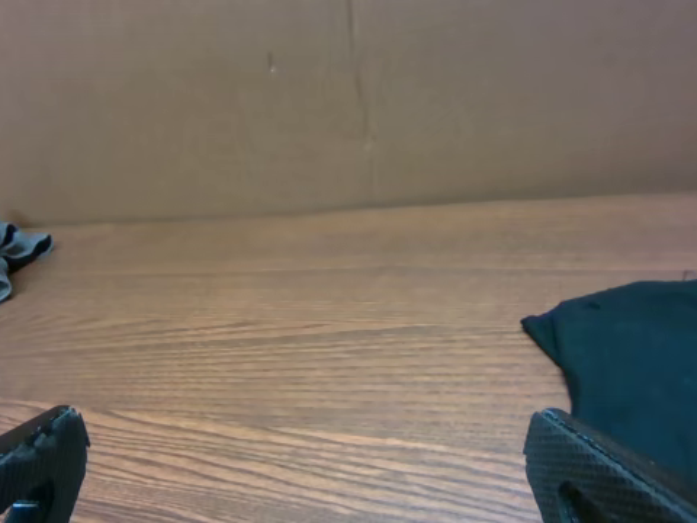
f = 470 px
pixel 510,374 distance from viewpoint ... 349 millimeters
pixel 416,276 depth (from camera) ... 479 millimeters
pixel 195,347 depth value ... 422 millimeters
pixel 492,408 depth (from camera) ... 324 millimeters
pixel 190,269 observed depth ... 561 millimeters
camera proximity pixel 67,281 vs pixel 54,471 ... pixel 54,471
